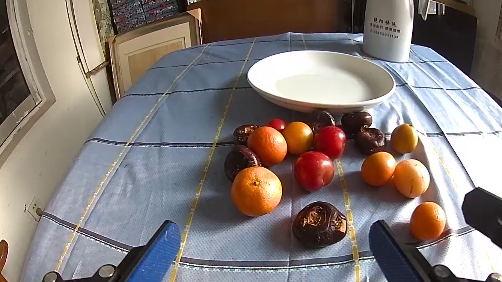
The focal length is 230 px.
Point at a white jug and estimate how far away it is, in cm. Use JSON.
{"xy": [389, 11], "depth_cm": 44.0}
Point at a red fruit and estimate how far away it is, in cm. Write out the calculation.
Location: (314, 168)
Endpoints: (296, 179), (330, 160)
Span in pixels = √((330 - 296)² + (179 - 160)²) = 39 px
Physical span ≈ 4.0 cm
Depth = focal length × physical span / span in pixels = 230 × 4.0 / 39 = 23.6 cm
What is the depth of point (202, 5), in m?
1.076
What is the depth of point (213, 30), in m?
1.168
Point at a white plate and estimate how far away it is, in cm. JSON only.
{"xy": [297, 80], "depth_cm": 42.0}
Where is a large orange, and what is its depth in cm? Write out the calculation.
Location: (255, 186)
Endpoints: (230, 191), (281, 191)
Span in pixels = 281 - 230 = 51 px
Physical span ≈ 4.6 cm
Depth = focal length × physical span / span in pixels = 230 × 4.6 / 51 = 20.7 cm
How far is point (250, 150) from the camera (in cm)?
24.4
